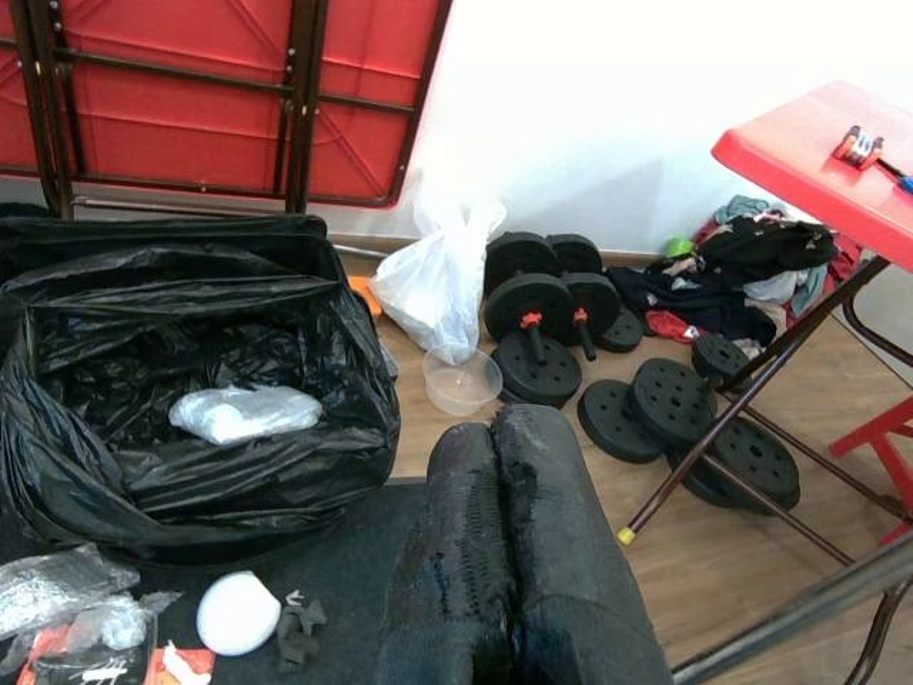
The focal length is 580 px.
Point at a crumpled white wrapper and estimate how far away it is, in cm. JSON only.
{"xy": [243, 413], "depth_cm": 81.9}
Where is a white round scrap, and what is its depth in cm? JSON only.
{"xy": [237, 610], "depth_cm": 76.2}
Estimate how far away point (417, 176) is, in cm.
134.5
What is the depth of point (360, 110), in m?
1.12
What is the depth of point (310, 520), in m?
0.84
